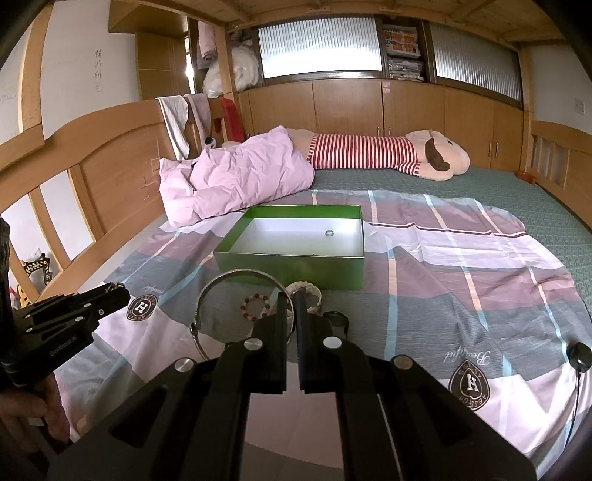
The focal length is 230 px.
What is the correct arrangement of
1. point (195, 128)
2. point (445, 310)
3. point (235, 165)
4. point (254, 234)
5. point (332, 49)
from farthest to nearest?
point (332, 49) > point (195, 128) > point (235, 165) > point (254, 234) > point (445, 310)

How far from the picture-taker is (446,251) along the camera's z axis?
429mm

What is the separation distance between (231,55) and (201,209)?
41.46 inches

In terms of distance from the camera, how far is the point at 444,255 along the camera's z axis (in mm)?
419

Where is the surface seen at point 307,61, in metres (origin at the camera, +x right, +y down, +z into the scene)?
(0.088, -1.045, 1.025)

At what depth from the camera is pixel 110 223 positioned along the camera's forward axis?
1.714ft

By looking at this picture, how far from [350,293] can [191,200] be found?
1.775 ft

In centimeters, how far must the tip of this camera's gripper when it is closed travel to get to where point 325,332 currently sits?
4.0

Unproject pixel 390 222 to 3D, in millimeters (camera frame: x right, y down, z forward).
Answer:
(257, -47, 559)

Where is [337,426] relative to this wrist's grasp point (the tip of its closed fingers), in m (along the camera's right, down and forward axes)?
(0.052, 0.179, 0.067)

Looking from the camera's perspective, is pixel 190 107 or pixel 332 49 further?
pixel 332 49

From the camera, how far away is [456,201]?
614 millimetres

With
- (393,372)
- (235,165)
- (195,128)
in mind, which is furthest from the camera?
(195,128)

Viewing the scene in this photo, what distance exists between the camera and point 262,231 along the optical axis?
586 millimetres

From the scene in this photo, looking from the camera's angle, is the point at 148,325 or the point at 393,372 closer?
the point at 393,372

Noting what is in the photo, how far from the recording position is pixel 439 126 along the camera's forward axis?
3.194ft

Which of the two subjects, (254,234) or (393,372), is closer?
(393,372)

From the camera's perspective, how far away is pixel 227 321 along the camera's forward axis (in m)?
0.355

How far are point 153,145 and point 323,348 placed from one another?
2.833 feet

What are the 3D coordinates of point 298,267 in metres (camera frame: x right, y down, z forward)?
(0.009, 0.045, 0.381)

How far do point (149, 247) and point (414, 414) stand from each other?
72.9cm

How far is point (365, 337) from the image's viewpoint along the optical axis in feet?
0.985

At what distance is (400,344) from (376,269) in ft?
0.560

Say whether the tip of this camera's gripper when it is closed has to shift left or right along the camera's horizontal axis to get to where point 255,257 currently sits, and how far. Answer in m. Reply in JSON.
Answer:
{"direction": "left", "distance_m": 0.066}

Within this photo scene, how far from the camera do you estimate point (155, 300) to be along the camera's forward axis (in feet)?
1.334

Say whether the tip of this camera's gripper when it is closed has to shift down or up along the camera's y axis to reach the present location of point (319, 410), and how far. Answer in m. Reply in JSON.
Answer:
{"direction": "down", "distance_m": 0.168}

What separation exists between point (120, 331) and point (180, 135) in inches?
29.12
